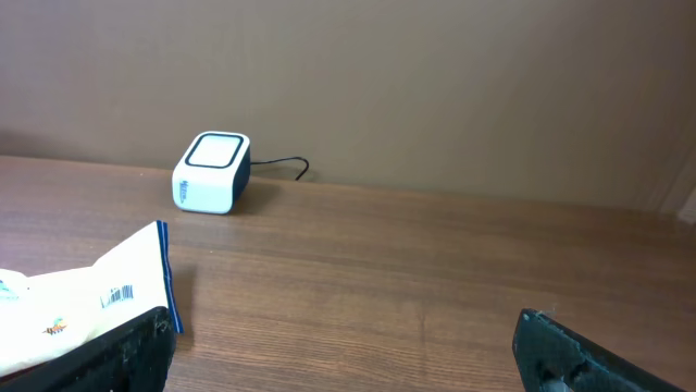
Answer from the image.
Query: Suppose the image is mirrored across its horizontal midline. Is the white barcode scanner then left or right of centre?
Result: Left.
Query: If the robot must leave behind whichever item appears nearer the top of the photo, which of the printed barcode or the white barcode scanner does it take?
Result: The printed barcode.
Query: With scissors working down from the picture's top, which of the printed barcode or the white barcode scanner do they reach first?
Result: The white barcode scanner.
